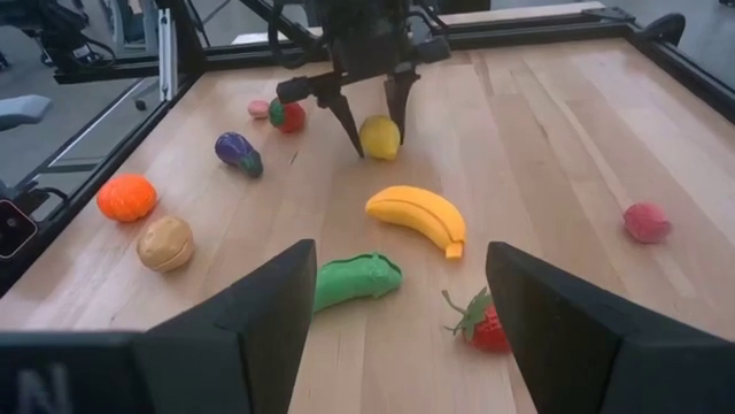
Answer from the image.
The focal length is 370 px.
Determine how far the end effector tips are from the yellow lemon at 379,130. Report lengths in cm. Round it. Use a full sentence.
The distance separating the yellow lemon at 379,130 from the fingertips is 31 cm.
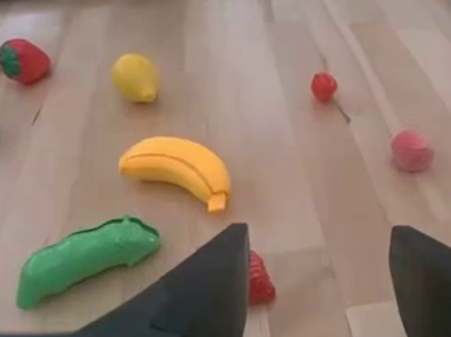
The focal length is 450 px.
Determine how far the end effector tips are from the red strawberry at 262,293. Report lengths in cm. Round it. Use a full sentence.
The distance separating the red strawberry at 262,293 from the fingertips is 18 cm.
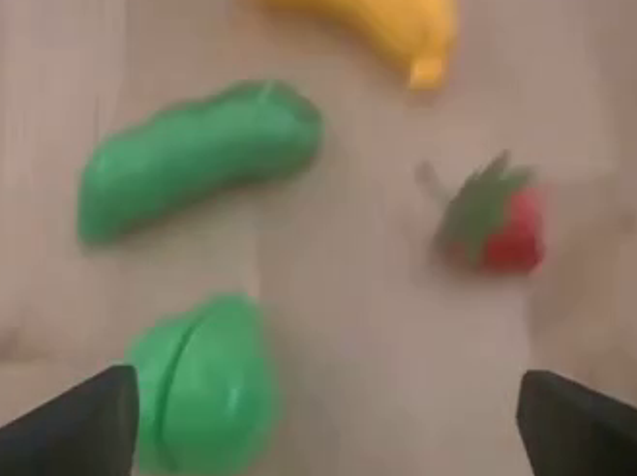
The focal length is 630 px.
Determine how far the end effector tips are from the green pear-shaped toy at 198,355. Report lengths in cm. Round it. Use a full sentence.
The distance separating the green pear-shaped toy at 198,355 from the fingertips is 7 cm.
